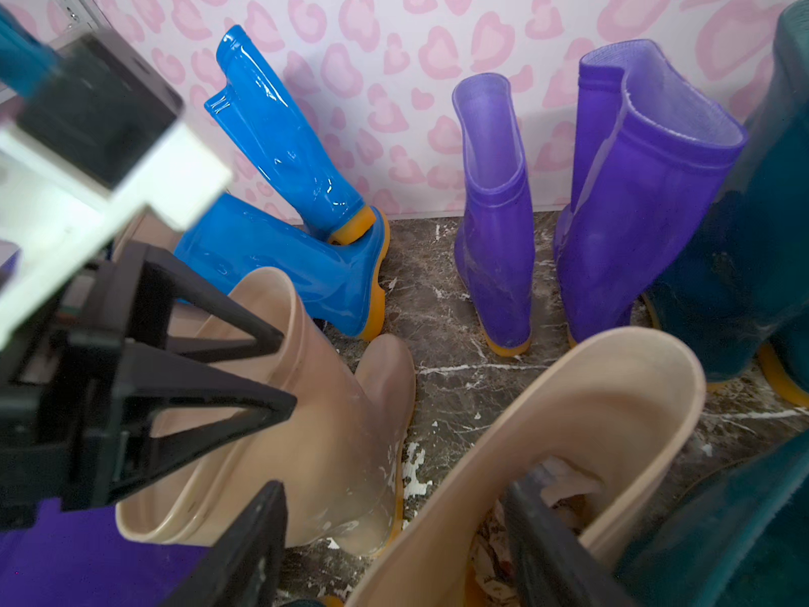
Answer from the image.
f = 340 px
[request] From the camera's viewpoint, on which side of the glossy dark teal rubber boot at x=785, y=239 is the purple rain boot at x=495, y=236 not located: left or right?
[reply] right
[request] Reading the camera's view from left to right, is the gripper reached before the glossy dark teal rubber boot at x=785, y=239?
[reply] yes
